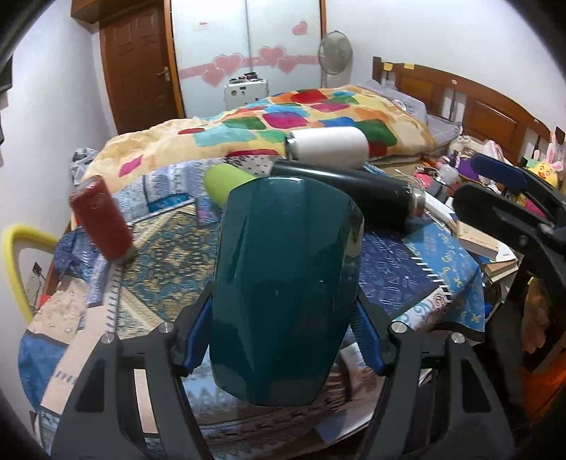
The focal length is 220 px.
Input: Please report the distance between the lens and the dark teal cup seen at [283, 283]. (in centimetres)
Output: Approximately 7.4 cm
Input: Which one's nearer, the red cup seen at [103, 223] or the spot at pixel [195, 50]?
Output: The red cup seen at [103, 223]
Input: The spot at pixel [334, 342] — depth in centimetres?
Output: Approximately 7.8 cm
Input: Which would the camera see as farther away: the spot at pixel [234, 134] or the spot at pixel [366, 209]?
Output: The spot at pixel [234, 134]
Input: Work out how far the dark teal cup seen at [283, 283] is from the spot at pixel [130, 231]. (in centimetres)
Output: Approximately 28.1 cm
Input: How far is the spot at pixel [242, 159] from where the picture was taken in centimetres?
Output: Approximately 55.2 cm
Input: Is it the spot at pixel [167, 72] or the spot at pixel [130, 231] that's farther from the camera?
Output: The spot at pixel [167, 72]
